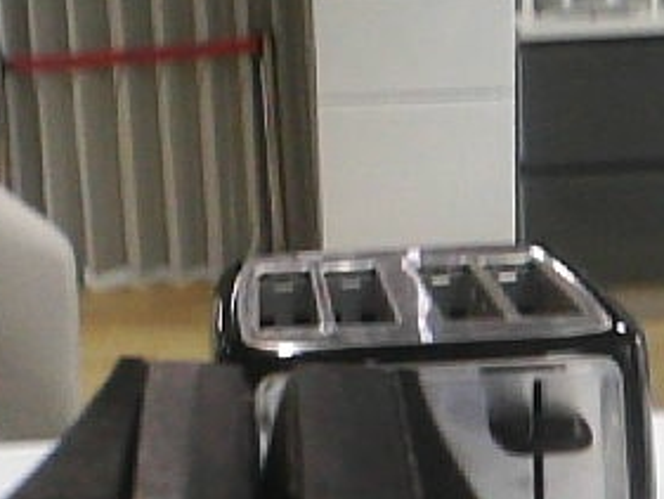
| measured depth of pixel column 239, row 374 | 11.7 centimetres |
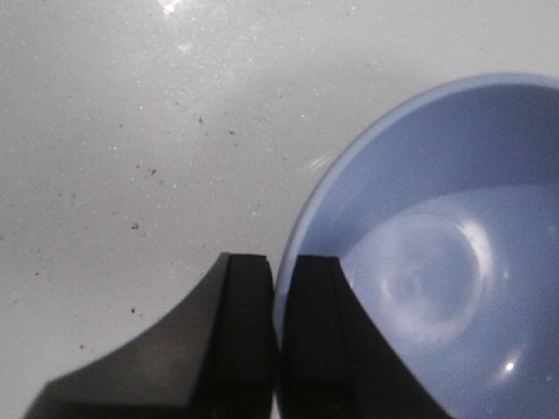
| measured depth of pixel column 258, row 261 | 11.2 centimetres |
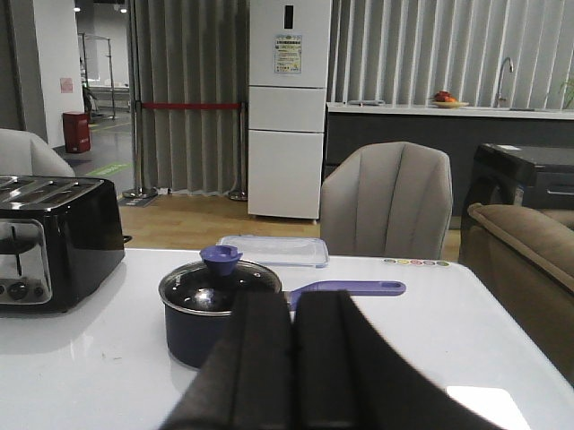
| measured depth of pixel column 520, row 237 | 148.6 centimetres |
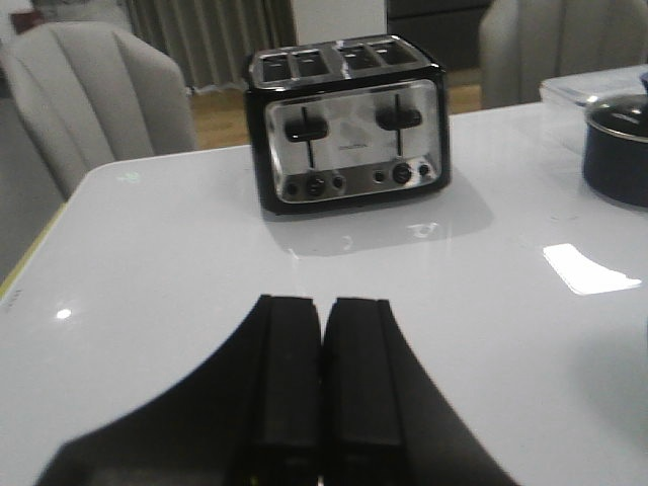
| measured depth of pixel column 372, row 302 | 11.4 centimetres |
